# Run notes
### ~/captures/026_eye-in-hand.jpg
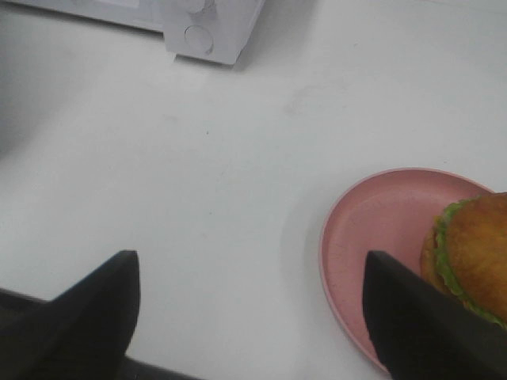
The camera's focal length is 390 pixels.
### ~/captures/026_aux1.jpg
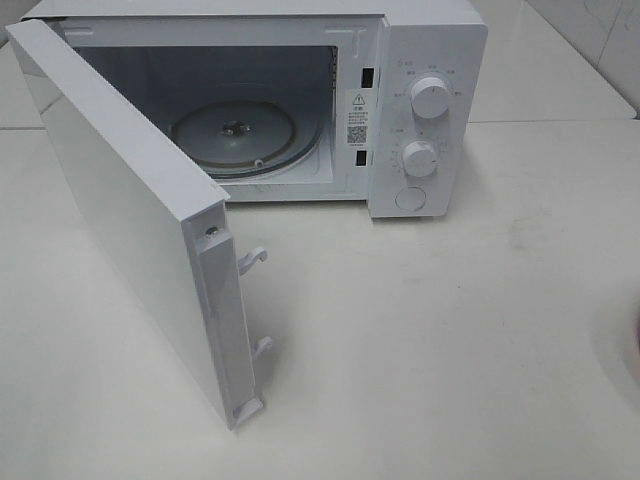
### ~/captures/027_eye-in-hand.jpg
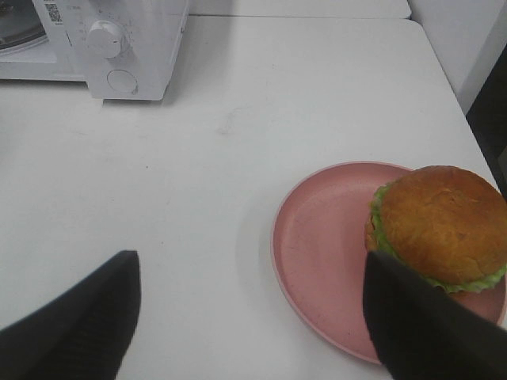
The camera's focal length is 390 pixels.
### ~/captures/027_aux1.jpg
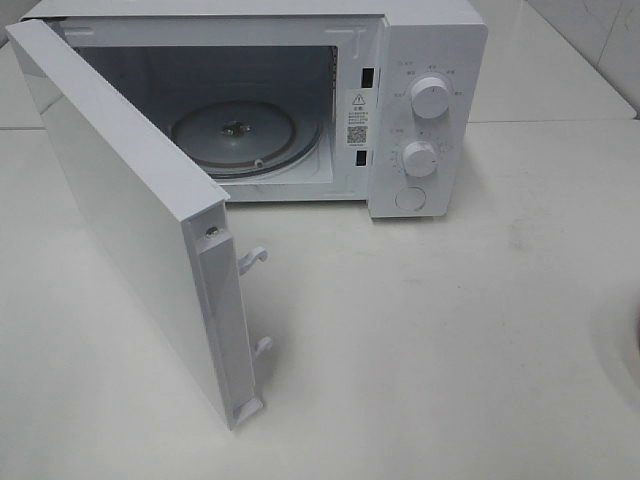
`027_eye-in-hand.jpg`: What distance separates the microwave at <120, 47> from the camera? Approximately 44.0 cm
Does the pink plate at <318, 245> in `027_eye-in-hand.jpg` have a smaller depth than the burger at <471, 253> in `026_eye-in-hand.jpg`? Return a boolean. False
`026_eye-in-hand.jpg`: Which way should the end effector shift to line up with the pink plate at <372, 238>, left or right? Right
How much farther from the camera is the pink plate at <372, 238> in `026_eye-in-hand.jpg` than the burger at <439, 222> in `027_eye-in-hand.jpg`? 9.3 cm
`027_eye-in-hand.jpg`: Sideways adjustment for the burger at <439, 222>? Right by 13.3 cm
